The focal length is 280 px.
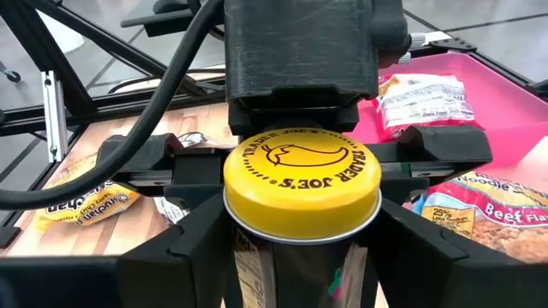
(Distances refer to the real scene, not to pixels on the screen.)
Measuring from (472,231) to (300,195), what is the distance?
217 millimetres

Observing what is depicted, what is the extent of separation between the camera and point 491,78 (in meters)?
0.37

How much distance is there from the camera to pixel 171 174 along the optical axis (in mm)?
126

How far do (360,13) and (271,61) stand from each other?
1.20 inches

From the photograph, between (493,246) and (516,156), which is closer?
(493,246)

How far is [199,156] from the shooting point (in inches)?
5.17

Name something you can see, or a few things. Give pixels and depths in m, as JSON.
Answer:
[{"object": "jar", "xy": [301, 183], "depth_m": 0.074}]

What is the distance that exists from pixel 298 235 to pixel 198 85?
0.50 m

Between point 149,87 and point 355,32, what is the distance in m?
0.59

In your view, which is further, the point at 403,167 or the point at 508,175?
the point at 508,175

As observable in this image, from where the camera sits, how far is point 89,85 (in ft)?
8.10

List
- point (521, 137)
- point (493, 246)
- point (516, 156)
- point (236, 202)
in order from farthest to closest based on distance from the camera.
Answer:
point (516, 156)
point (521, 137)
point (493, 246)
point (236, 202)

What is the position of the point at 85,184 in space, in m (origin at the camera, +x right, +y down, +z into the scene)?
(-0.068, 0.011, 0.100)

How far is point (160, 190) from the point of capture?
0.493 feet

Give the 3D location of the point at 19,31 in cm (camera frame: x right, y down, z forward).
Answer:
(-38.9, -18.9, 42.4)

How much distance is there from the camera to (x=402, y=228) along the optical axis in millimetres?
75

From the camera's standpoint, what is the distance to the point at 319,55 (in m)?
0.08

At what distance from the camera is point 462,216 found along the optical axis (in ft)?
0.74
